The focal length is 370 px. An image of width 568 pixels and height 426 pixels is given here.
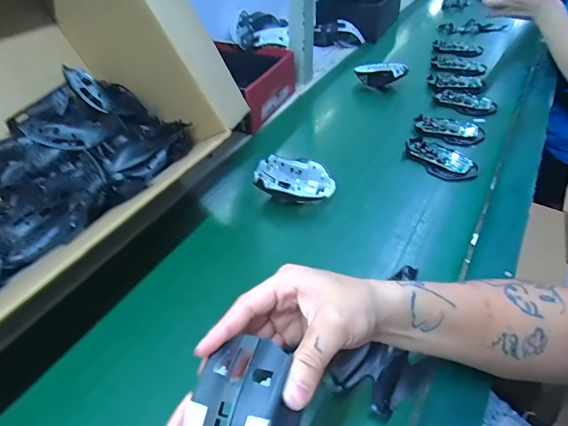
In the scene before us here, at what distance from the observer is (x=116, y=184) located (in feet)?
1.457

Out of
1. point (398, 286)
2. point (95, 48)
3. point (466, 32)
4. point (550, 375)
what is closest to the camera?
point (398, 286)

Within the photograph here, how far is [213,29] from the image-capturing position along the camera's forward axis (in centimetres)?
97.2

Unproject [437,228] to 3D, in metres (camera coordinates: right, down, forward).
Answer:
(0.205, 0.021, 0.491)

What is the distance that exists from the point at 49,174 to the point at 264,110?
1.238 ft

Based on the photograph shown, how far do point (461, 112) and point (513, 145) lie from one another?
0.369 feet

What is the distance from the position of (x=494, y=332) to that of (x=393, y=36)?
3.152 ft

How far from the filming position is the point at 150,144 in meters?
0.503

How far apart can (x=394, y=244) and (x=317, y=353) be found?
0.281 metres

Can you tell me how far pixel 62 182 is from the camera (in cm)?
44.8

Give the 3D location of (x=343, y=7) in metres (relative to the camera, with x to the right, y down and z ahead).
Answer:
(0.154, -0.528, 0.948)

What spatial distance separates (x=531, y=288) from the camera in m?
0.328

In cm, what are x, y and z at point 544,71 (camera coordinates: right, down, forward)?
(55.6, -30.2, 78.7)

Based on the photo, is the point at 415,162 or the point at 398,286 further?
the point at 415,162

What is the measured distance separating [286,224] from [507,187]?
13.51 inches

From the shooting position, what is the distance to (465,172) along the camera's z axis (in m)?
0.573

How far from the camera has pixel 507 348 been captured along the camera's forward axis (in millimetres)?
310

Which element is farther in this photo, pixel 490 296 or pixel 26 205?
pixel 26 205

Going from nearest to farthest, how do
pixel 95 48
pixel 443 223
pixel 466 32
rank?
pixel 443 223 < pixel 95 48 < pixel 466 32

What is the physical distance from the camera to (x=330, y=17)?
0.974 metres

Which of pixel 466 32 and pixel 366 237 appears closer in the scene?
pixel 366 237

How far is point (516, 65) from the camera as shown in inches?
31.02

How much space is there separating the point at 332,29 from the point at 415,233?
66.1cm
